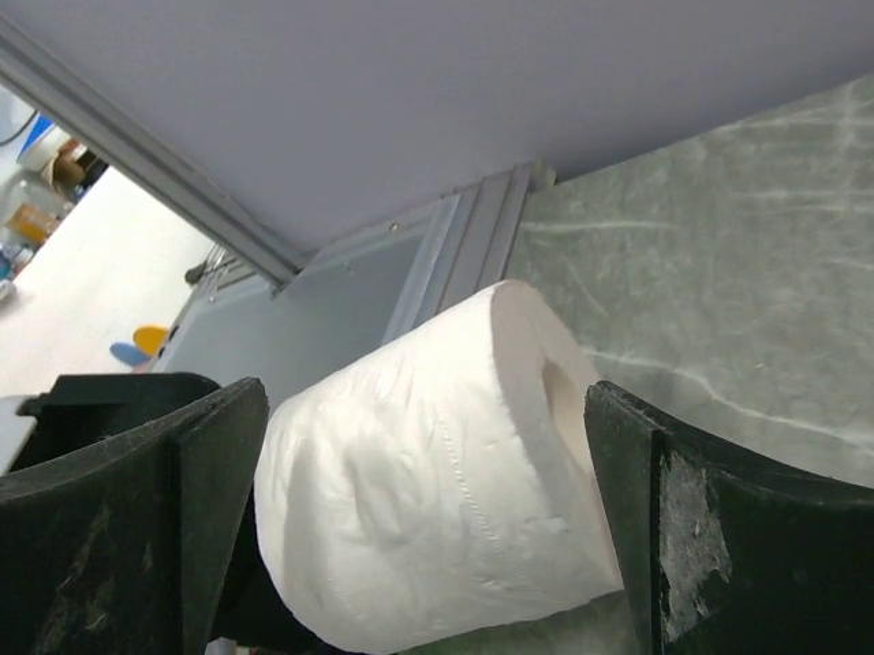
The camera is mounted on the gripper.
Q: What is the current distance between the fingertips and the plain white paper towel roll (mm)?
A: Distance from the fingertips to the plain white paper towel roll: 34 mm.
